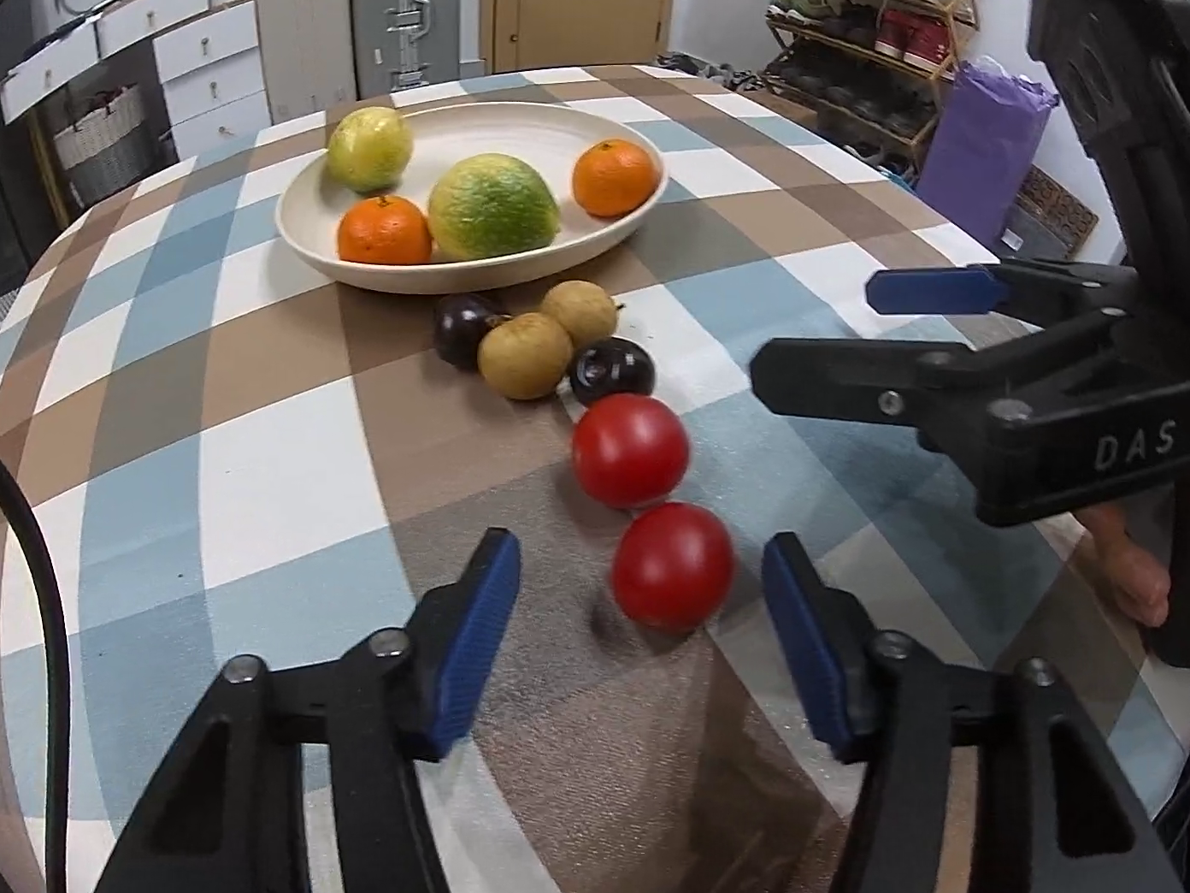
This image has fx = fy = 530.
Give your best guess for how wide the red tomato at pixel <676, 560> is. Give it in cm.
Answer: around 3.0 cm
